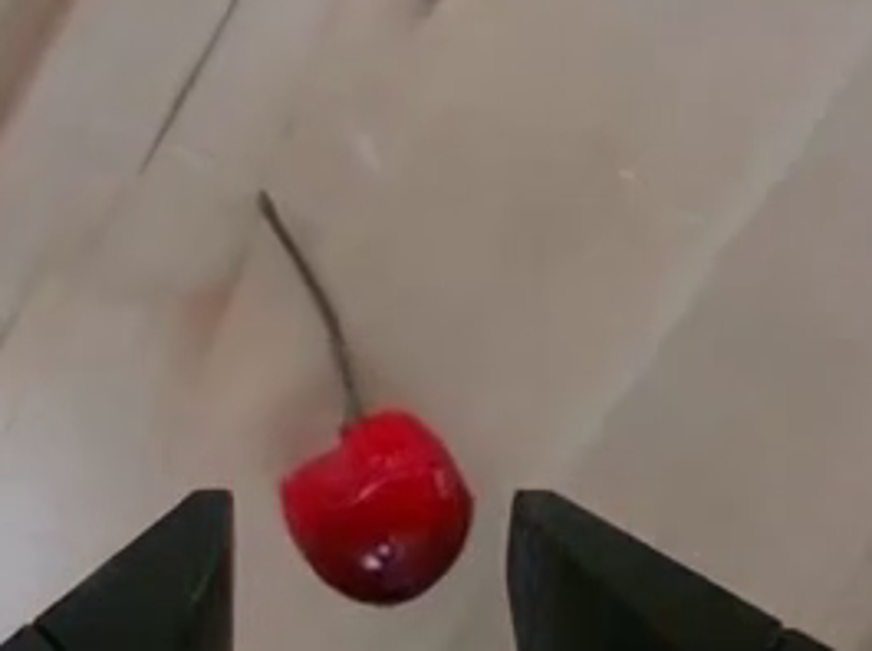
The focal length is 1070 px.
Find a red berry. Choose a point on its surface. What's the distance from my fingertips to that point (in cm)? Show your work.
Where the fingertips would meet: pixel (391, 548), depth ≈ 11.0 cm
Red berry: pixel (376, 501), depth ≈ 12.4 cm
Forward = object depth − fingertip depth = 12.4 − 11.0 = 1.4 cm
Right of the fingertips ≈ 0.0 cm
Down from the fingertips ≈ -0.3 cm
Total distance = √(forward² + right² + down²) = √(1.4² + 0.0² + (-0.3)²) = 1.4 cm
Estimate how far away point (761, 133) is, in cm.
13.4
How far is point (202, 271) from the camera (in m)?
0.13
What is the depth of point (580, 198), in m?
0.13
